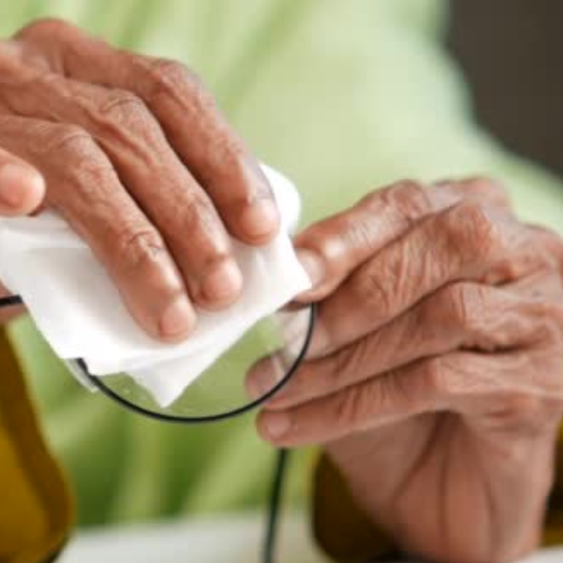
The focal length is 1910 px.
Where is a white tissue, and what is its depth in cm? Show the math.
Pixel: (102, 307)
Edge pixels: (6, 286), (309, 286)
Size in pixels = 309 - 6 = 303 px
Actual size ≈ 6.3 cm
Depth = focal length × actual size / size in pixels = 1910 × 6.3 / 303 = 39.7 cm
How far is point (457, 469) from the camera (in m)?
0.50
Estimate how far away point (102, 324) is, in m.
0.40
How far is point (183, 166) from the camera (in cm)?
41.1
